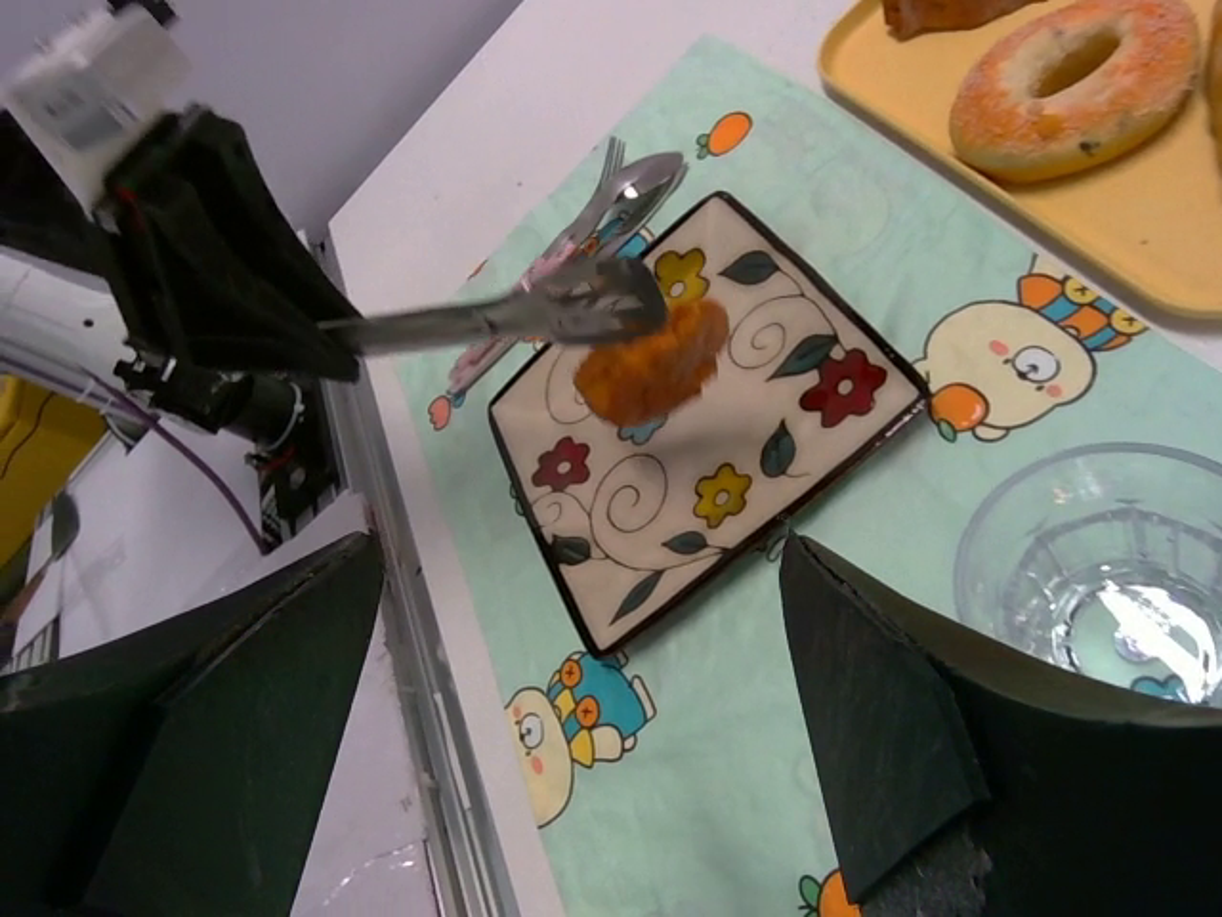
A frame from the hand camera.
Operator: Work out how long the bread is.
Robot: 7.3 centimetres
Operator: What's the distance from my viewpoint to the bread?
Robot: 33.3 centimetres
